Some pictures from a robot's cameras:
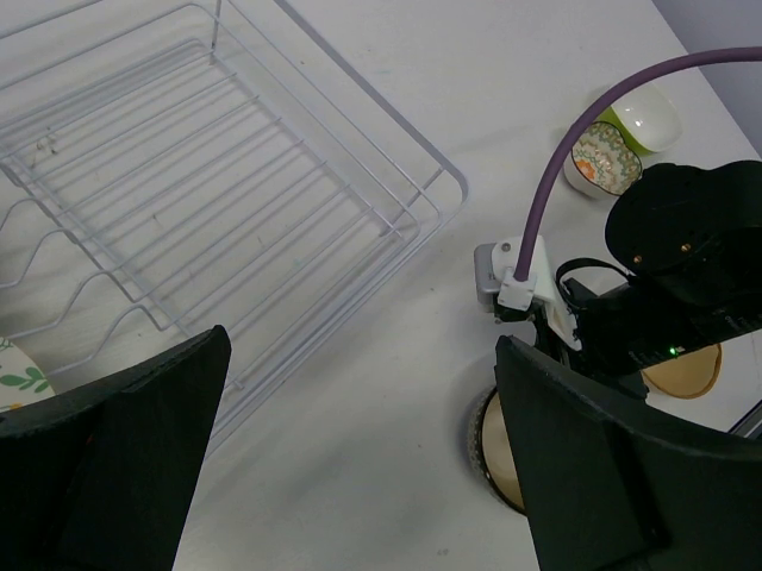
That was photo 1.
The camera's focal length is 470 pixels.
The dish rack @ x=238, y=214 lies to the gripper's left.
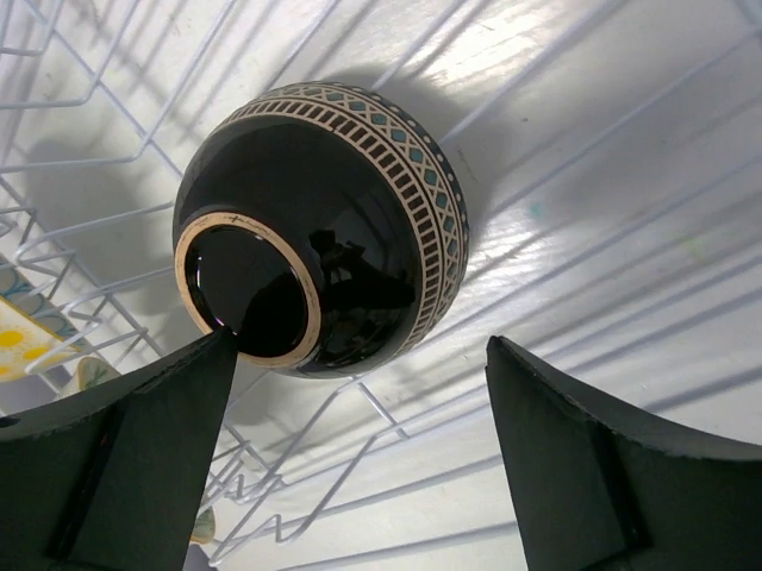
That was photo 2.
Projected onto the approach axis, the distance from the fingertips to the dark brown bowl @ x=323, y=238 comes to 9 millimetres.
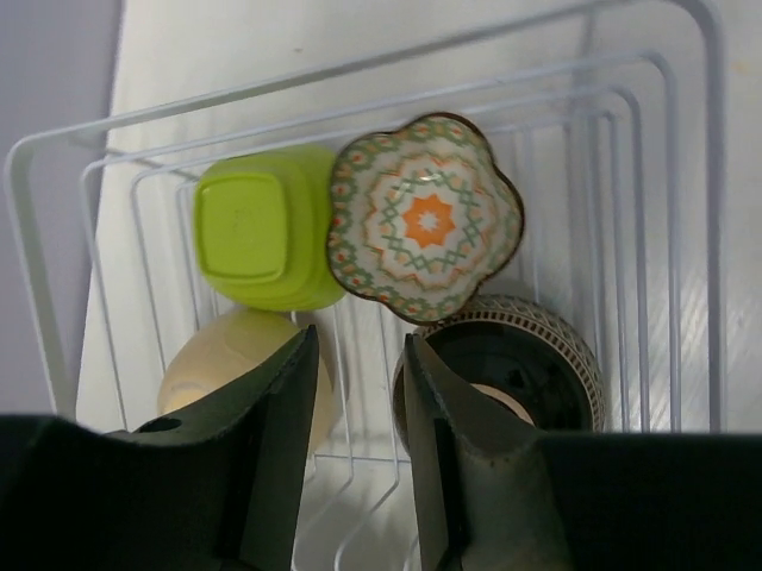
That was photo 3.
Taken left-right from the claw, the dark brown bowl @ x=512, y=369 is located 65 millimetres to the right.
